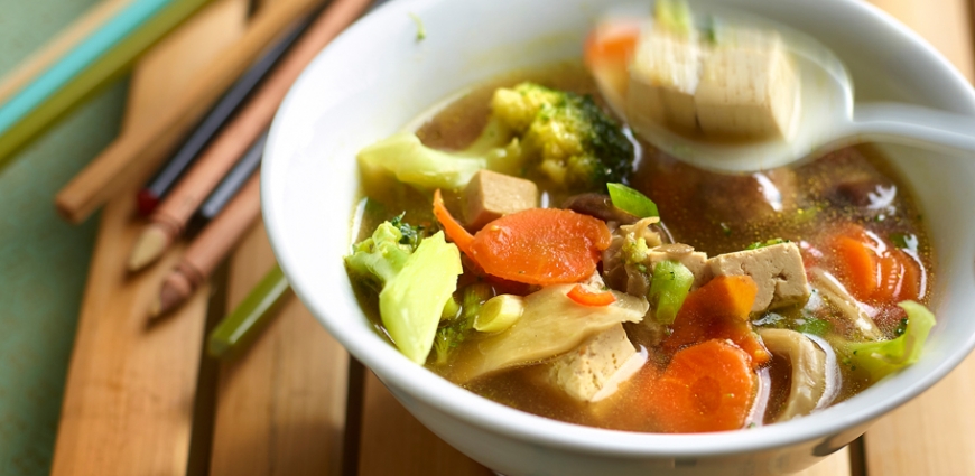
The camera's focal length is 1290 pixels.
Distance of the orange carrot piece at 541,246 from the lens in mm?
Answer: 256
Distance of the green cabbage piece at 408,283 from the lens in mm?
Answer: 239
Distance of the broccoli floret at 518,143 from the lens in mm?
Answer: 288
